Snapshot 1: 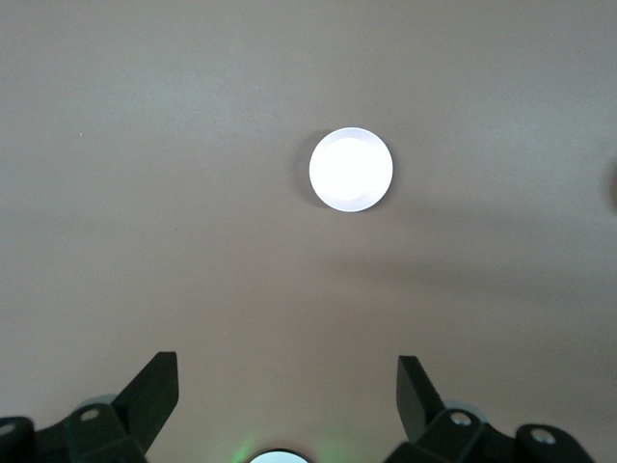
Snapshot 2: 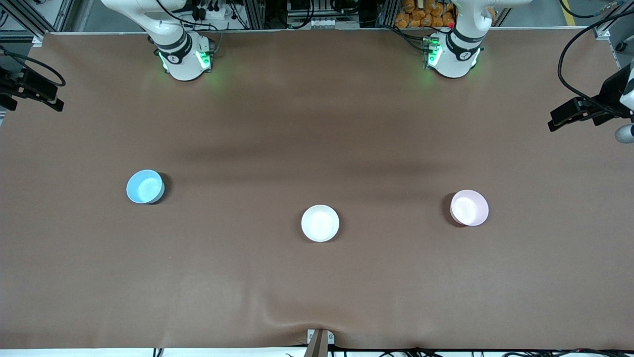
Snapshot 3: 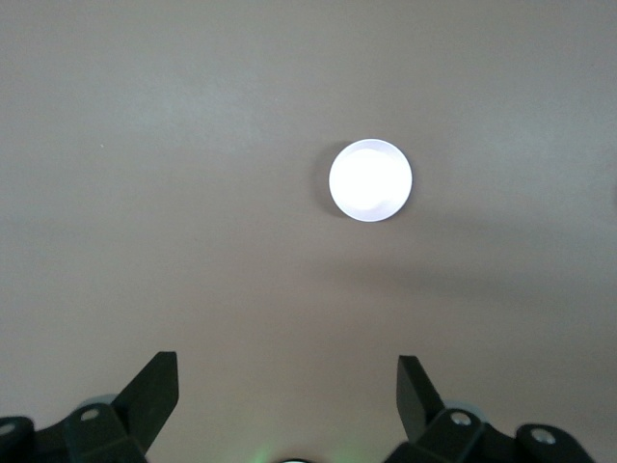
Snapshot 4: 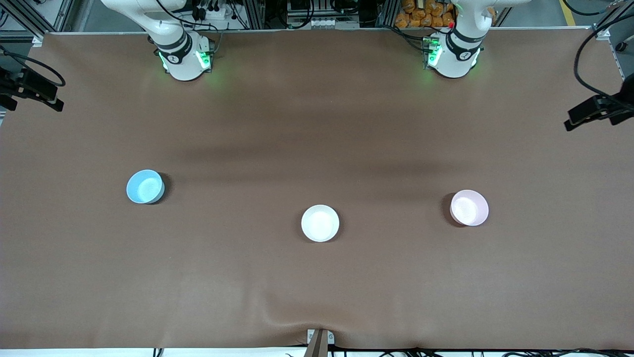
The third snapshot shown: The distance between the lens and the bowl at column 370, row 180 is 57.4 cm.
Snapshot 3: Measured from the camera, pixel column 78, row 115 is 58.6 cm away.
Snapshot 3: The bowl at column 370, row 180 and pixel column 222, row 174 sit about 23.4 cm from each other.
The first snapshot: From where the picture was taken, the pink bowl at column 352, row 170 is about 56.5 cm away.
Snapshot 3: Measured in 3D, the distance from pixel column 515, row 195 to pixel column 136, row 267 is 62.9 cm.
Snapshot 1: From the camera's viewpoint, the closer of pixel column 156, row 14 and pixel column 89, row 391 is pixel column 156, row 14.
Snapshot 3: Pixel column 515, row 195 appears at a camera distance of 58.1 cm.
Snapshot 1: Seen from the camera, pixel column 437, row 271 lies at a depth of 60.5 cm.
